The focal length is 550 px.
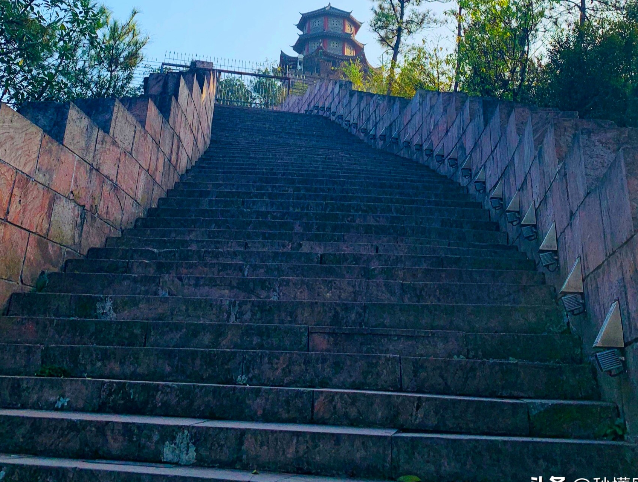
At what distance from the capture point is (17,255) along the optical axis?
16.3ft

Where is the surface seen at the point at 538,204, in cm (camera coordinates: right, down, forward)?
(222, -37, 562)

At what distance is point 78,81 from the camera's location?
480 inches

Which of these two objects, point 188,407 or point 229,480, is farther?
point 188,407

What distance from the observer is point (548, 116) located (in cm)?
657

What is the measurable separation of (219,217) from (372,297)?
3.14 m

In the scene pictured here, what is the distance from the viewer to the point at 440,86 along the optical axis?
18091mm

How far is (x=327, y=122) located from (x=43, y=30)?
11601 millimetres

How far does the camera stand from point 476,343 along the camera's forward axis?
13.6 ft

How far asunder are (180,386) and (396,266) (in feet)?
8.76

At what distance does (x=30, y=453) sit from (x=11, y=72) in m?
6.23

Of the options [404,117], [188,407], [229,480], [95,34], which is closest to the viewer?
[229,480]

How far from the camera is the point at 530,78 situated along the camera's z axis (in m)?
13.3

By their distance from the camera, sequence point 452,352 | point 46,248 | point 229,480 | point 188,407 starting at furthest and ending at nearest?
point 46,248 > point 452,352 > point 188,407 > point 229,480

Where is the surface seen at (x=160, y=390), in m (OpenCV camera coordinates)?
(-1.01, 0.95, 3.52)

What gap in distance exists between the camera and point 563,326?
14.6 feet

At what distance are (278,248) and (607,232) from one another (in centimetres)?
347

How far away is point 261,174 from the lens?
30.7 ft

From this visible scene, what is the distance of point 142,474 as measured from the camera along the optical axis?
274cm

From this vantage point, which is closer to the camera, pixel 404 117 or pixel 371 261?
pixel 371 261

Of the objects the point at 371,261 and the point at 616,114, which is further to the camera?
the point at 616,114

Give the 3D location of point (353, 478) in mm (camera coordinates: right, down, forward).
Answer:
(177, 1235, 2915)

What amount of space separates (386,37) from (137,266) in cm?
2178
